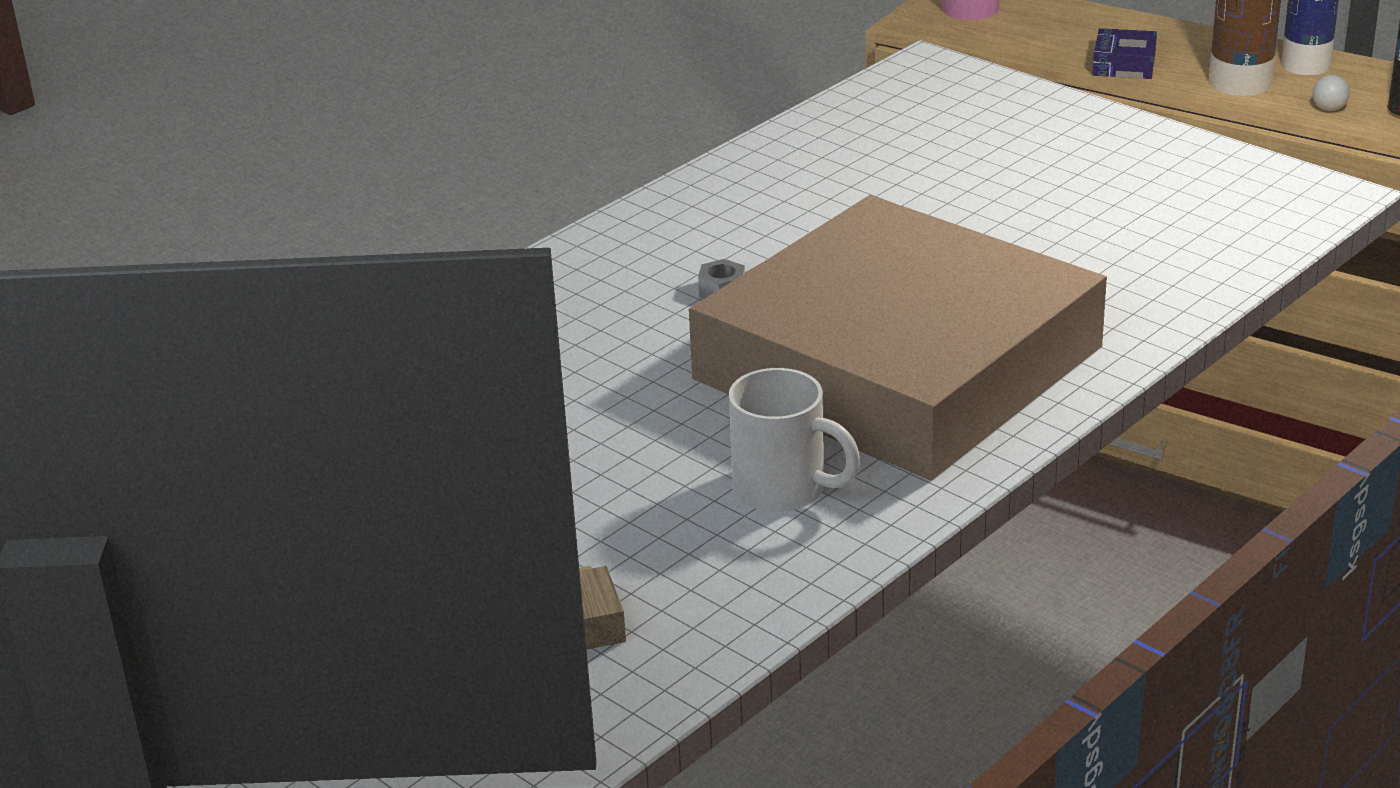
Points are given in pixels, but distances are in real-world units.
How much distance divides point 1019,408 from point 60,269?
0.868 metres

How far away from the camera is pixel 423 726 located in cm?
126.7

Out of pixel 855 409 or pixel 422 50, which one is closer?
pixel 855 409

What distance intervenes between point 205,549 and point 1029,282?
2.688 feet

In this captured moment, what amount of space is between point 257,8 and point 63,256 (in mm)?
1022

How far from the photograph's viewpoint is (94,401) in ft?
3.754

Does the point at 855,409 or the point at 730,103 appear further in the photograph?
the point at 730,103

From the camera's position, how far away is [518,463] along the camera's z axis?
1.168 m

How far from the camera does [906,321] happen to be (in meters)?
1.749

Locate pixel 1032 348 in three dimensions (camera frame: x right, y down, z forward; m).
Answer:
(0.262, -0.036, 1.737)

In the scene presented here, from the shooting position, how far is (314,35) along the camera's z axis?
434.4cm

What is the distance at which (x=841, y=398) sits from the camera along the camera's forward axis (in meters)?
1.707

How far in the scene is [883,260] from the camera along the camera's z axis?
6.010 ft

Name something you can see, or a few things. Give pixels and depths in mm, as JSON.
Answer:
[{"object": "mug", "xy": [782, 440], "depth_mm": 1623}, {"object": "nut", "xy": [717, 275], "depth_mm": 1941}]

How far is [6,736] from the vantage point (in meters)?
1.268

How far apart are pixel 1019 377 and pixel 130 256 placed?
7.321 ft

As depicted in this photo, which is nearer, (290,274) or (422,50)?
(290,274)

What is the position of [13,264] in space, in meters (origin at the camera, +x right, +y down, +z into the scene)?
(-1.122, -0.212, 3.610)
